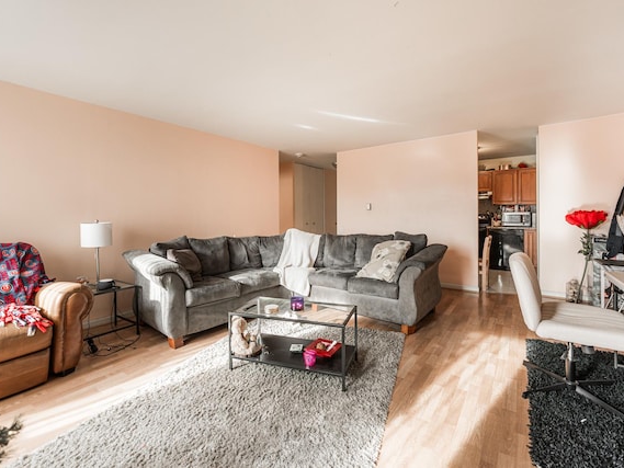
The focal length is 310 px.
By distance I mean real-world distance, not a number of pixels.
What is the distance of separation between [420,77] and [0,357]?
3.66m

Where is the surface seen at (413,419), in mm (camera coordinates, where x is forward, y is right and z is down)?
(1742, 583, 1060)

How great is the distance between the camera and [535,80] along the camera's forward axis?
2.70m

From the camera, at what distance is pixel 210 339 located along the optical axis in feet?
9.77

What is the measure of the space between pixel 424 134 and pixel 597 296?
296 centimetres

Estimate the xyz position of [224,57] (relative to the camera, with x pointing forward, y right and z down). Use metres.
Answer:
(2.35, -0.67, -1.34)

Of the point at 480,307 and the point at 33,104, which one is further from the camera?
the point at 480,307

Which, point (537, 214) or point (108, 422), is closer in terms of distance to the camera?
point (108, 422)

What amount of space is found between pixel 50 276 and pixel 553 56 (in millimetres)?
4815

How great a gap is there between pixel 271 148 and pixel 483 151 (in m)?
3.98

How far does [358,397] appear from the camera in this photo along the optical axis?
6.38 feet

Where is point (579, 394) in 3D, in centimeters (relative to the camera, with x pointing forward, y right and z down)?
(185, 164, 98)

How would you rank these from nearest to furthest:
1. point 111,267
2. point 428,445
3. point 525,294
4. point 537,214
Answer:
point 428,445
point 525,294
point 111,267
point 537,214

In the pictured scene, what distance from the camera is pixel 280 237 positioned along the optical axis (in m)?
4.50

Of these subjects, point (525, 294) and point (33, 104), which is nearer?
point (525, 294)

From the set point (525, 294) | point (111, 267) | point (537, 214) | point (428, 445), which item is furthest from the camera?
point (537, 214)

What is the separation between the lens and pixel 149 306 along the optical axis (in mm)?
2991

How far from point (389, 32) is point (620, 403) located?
2700 millimetres

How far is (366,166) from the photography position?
5482 mm

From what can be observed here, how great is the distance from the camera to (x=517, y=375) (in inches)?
85.1

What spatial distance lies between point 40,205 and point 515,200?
285 inches

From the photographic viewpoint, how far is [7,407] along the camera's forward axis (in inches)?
77.2

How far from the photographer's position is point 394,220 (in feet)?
17.1
